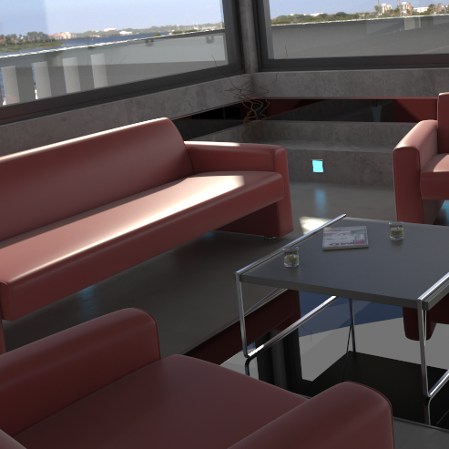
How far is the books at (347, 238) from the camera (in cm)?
418.3
